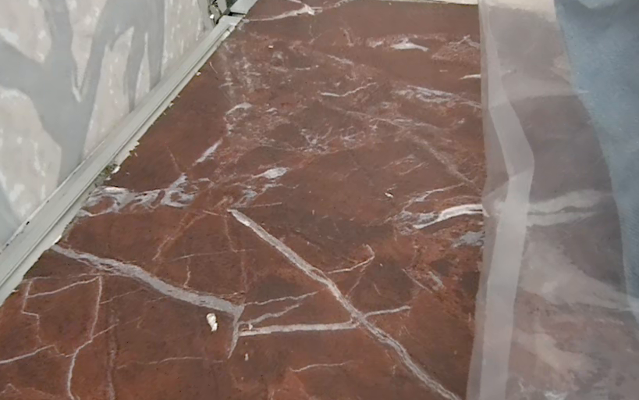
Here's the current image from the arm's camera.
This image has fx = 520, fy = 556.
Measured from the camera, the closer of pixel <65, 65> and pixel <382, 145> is pixel <382, 145>.
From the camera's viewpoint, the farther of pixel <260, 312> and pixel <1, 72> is pixel <1, 72>.
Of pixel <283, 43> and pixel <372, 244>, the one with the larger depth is pixel <283, 43>.
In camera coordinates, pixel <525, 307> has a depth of 214 mm.
